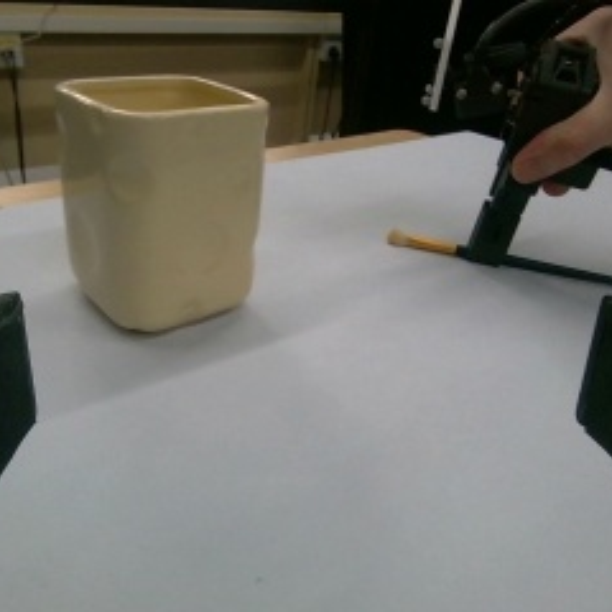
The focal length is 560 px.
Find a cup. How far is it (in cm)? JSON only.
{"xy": [161, 133], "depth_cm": 22.7}
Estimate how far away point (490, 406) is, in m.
0.253
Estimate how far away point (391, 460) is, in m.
0.221
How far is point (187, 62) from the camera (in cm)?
168.3
